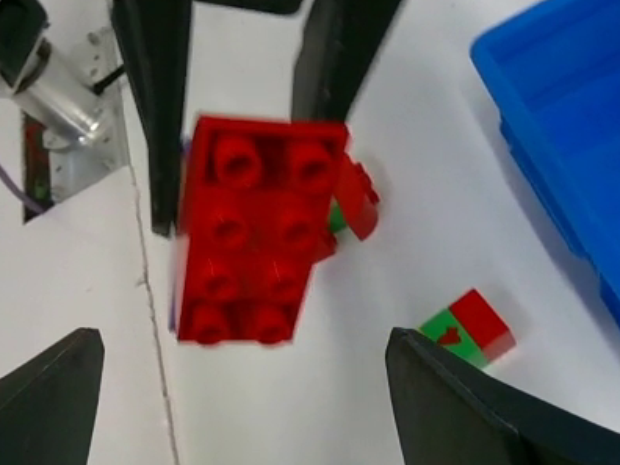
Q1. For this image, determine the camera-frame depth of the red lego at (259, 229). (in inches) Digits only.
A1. 5

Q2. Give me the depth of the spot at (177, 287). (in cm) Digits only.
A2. 16

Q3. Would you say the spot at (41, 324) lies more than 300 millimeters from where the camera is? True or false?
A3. True

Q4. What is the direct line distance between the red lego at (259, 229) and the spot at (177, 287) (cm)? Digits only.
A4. 3

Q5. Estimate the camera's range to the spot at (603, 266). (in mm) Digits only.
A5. 283

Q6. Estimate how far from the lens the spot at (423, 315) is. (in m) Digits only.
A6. 0.39

